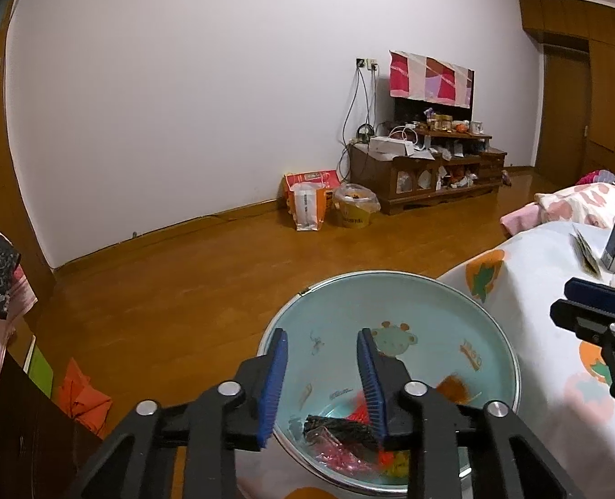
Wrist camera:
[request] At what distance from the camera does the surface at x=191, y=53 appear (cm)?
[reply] 125.2
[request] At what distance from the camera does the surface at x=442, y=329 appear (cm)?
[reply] 27.5
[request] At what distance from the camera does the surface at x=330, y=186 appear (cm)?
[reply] 173.3
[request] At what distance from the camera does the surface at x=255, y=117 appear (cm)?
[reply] 162.1
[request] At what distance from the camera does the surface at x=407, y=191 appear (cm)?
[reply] 176.6
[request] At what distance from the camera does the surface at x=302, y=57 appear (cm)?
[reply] 151.5
